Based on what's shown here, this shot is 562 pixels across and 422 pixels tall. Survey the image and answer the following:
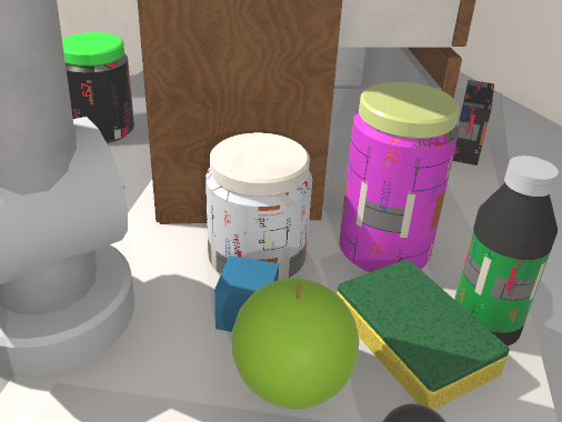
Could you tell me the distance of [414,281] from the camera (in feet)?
1.50

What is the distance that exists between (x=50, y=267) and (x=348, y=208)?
0.768 feet

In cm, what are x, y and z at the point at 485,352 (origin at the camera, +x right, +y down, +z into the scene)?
(13.6, 9.4, 40.2)

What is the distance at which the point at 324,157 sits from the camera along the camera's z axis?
52.6 centimetres

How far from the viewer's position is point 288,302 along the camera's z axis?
1.191ft

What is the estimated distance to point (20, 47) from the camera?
0.974ft

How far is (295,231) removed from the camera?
462 millimetres

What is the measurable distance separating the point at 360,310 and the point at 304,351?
0.309ft

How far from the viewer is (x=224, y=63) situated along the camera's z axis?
467mm

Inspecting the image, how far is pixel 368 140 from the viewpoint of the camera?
0.44 m

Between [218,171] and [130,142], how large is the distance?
276 mm

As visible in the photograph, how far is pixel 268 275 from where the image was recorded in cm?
43.7

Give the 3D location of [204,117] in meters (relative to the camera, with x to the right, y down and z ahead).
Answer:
(-0.064, -0.079, 0.491)
